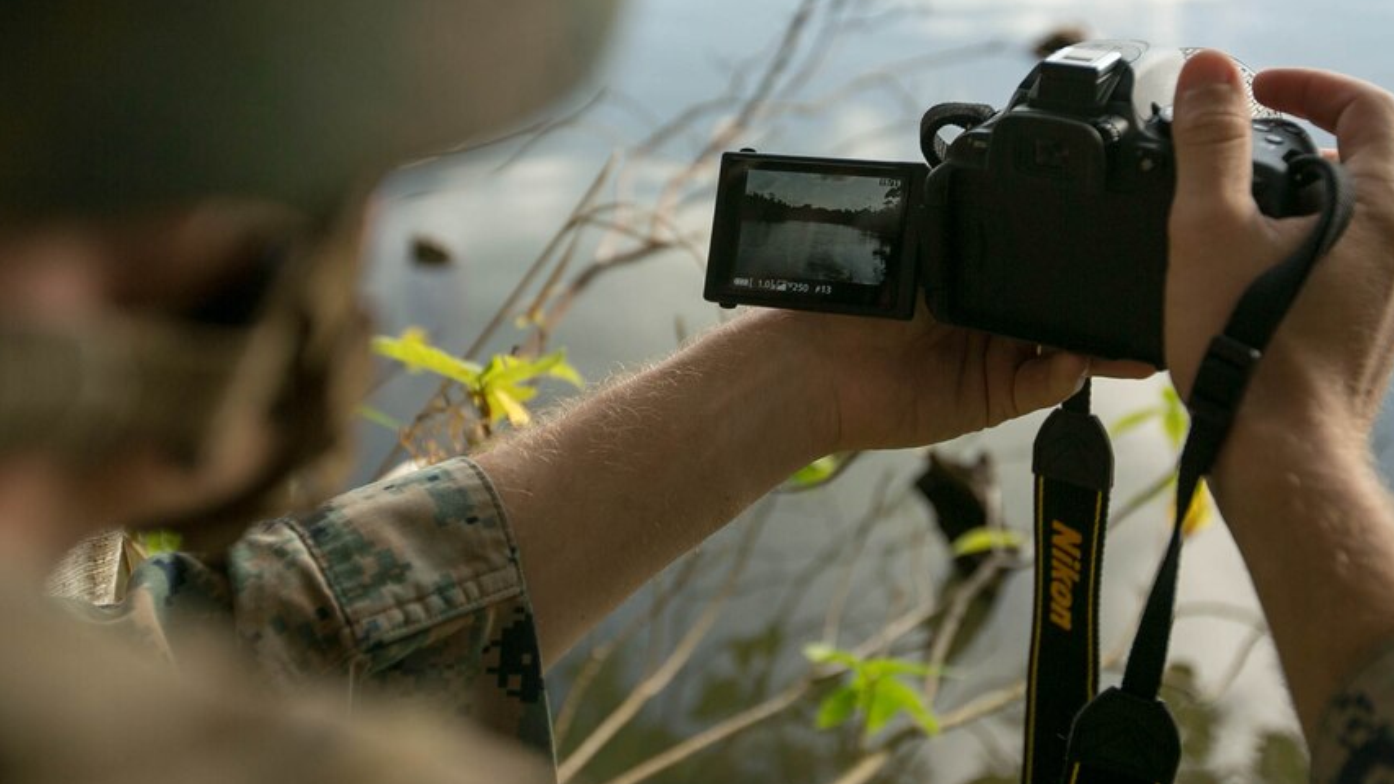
[INFO] estimated depth of the camera strap at [1136, 712] (millimetres): 759
[INFO] object length the nikon dslr camera (millimetres): 197
